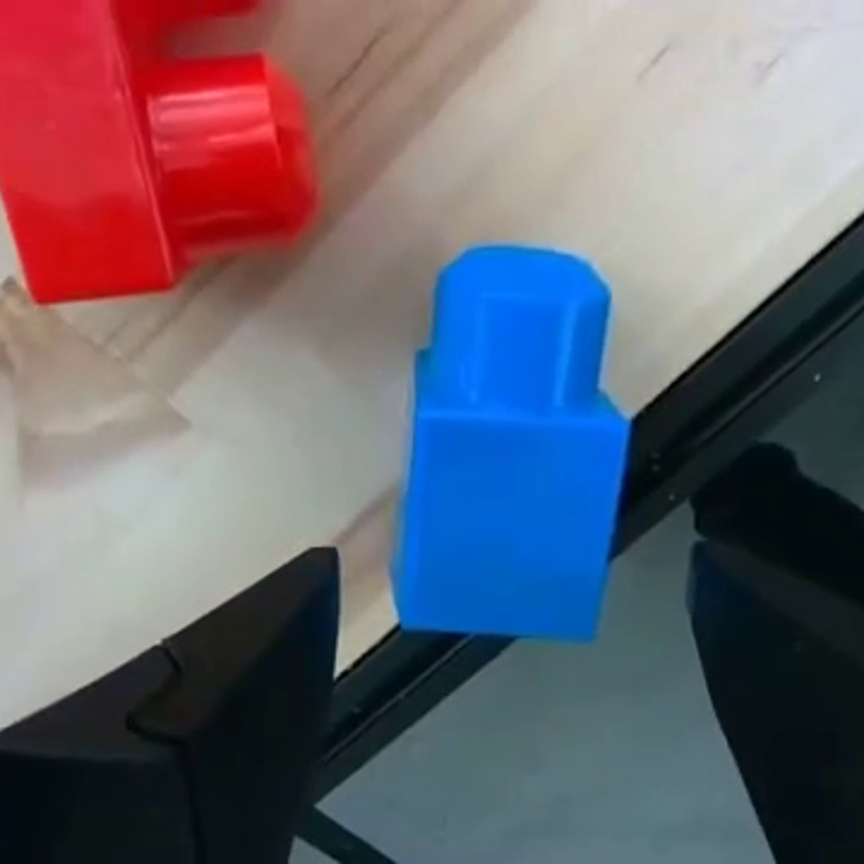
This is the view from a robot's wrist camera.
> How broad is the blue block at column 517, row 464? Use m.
0.030 meters
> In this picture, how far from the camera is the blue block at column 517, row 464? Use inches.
4.3 inches
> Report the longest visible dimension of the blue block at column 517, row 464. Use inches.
2.3 inches
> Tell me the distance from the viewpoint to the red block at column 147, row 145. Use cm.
9.6 centimeters
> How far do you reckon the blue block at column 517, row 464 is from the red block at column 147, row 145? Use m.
0.063 meters
